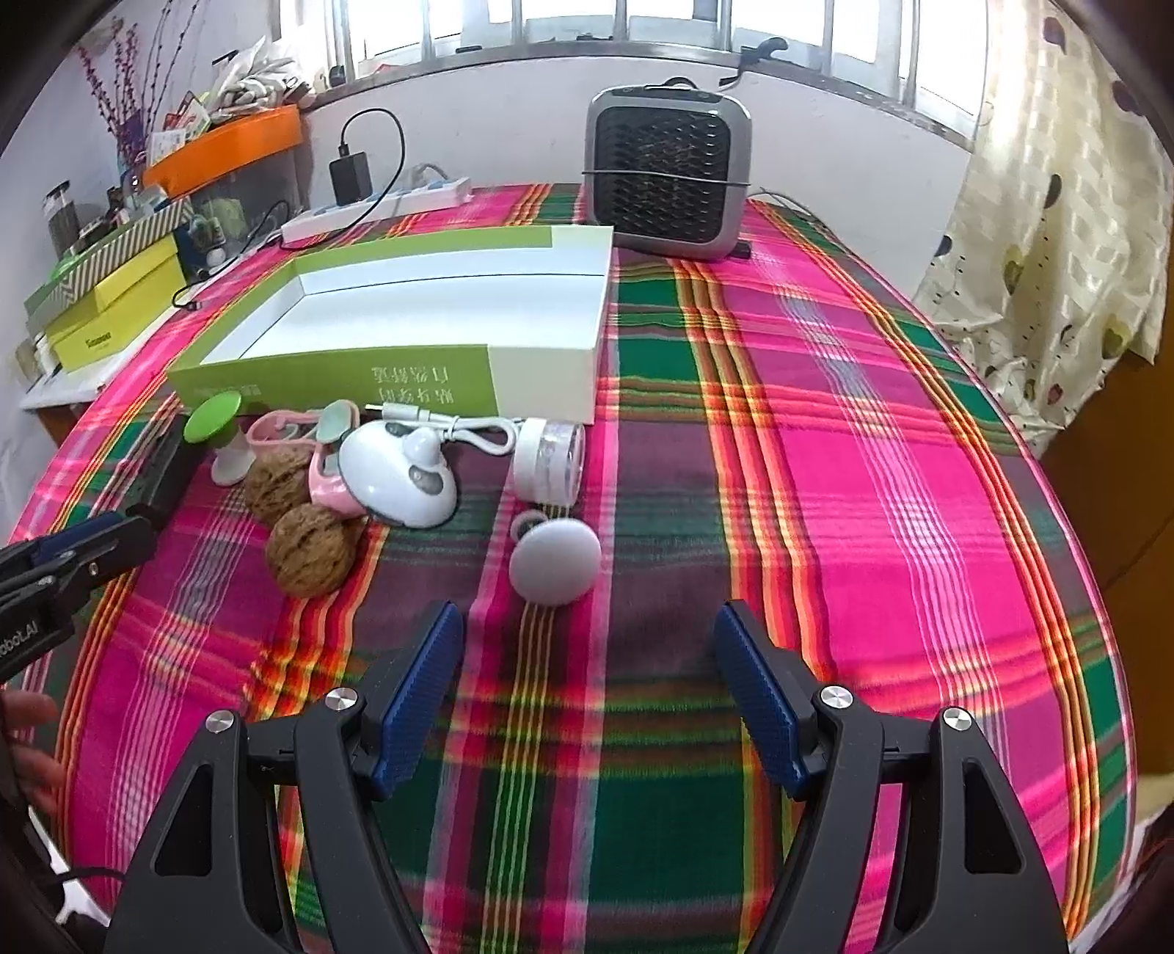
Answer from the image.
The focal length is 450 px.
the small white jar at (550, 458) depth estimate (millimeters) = 134
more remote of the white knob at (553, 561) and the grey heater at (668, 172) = grey heater
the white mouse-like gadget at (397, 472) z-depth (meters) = 0.13
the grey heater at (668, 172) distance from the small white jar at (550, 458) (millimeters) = 240
